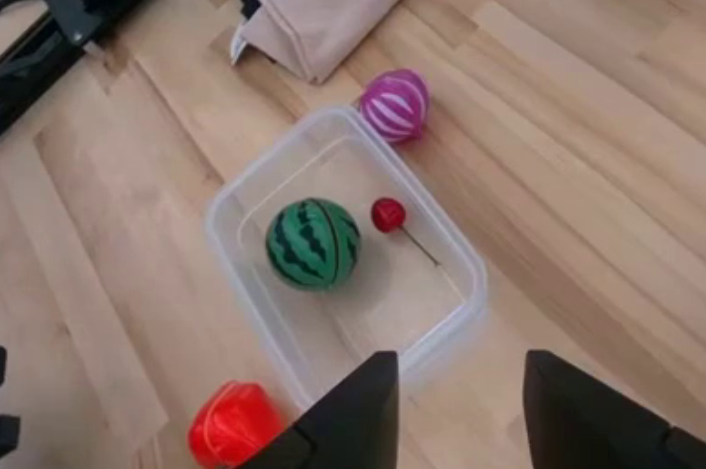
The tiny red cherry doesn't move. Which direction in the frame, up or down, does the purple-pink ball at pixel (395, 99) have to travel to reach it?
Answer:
down
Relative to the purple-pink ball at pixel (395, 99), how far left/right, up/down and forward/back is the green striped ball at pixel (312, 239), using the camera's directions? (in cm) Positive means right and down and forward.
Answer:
-5.1, 9.8, -3.6
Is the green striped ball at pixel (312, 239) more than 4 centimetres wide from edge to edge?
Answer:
Yes
